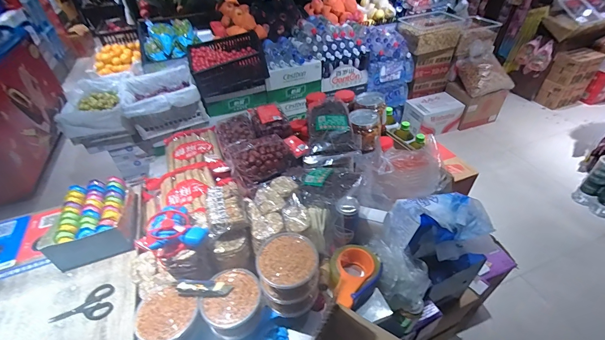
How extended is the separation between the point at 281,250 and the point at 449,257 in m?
0.47

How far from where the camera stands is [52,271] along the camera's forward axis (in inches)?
27.95

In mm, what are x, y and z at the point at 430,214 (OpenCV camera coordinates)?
(310, 107, 723)

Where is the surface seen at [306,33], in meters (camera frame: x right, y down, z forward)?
(0.027, -0.866, 1.891)

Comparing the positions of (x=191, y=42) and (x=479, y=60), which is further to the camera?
(x=479, y=60)

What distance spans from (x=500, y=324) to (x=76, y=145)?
2491mm

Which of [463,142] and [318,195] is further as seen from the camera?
[463,142]

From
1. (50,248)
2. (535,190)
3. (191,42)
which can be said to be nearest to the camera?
(50,248)

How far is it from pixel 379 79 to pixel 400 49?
246 millimetres

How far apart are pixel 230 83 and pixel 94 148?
0.95 m

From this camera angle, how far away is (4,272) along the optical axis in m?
0.70

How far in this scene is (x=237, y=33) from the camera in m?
1.83

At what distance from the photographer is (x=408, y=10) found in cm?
224.8

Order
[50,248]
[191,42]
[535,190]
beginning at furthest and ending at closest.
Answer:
[535,190], [191,42], [50,248]

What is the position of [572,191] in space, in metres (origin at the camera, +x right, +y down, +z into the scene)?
(1.717, 0.139, 1.901)

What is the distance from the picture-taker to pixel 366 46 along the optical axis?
2.02 m

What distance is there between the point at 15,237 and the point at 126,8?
1772mm

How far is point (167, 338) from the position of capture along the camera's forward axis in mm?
514

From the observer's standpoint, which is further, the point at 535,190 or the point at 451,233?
the point at 535,190

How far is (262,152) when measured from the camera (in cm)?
83.1

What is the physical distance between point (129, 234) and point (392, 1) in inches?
92.31

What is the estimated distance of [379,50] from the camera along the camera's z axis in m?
2.08

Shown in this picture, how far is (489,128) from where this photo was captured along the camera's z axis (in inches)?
95.81
